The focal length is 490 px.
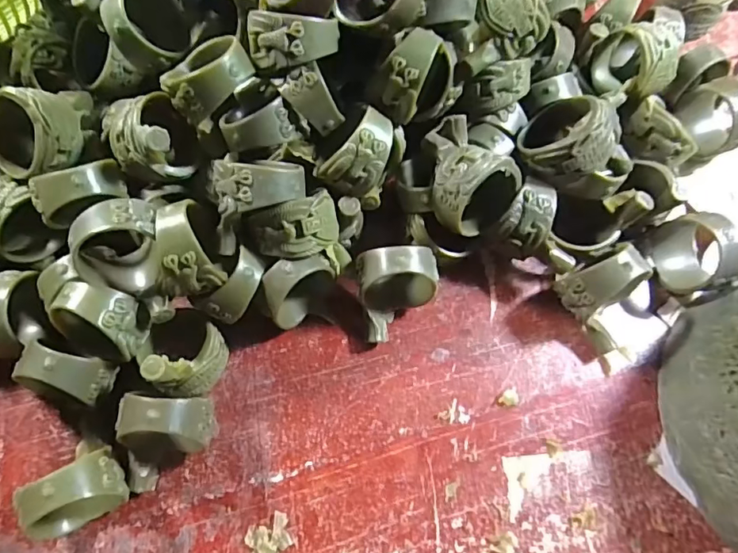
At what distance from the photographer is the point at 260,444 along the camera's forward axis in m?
0.16

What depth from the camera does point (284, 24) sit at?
0.14m

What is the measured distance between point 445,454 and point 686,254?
11.8 centimetres

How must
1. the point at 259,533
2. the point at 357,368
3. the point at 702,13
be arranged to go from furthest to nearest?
the point at 702,13, the point at 357,368, the point at 259,533

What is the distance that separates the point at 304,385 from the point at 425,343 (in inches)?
1.78

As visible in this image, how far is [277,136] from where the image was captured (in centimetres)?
15.3

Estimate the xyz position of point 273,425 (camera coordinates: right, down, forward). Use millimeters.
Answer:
(-32, 50, 161)

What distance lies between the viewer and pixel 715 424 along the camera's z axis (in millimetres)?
155

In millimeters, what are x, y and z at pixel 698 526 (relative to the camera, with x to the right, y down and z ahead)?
(102, 78, 163)

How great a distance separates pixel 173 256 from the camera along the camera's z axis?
0.13m

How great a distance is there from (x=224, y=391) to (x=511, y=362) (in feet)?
0.33

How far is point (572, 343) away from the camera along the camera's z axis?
0.18m

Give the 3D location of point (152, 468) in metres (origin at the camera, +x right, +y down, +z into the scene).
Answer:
(-0.068, 0.060, 0.148)

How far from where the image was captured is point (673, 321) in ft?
0.61

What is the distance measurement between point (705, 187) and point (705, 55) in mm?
51

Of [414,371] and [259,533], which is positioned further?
[414,371]

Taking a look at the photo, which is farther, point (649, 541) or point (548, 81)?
point (548, 81)

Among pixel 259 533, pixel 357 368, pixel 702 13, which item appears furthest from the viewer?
pixel 702 13

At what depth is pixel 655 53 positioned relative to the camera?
190 mm

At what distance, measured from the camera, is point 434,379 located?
0.17 meters

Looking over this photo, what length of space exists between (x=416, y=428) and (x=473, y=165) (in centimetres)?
8.8

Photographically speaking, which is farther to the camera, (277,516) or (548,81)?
(548,81)

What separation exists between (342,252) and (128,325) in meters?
0.07
